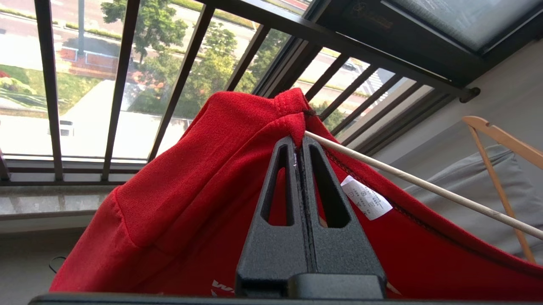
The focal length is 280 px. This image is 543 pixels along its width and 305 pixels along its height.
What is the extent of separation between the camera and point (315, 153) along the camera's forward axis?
12.5 centimetres

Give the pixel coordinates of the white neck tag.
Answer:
(365,198)
